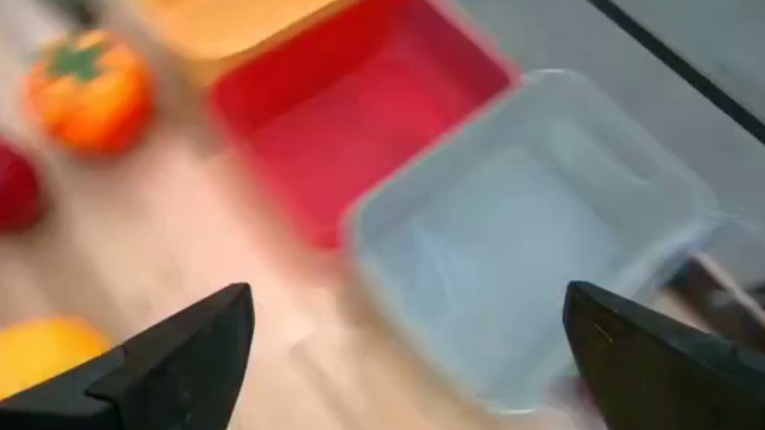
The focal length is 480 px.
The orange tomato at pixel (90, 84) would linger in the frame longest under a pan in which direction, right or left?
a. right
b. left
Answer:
b. left
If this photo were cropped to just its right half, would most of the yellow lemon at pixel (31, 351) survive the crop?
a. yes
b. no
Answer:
b. no
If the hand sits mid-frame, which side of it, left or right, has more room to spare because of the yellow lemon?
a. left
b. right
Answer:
b. right
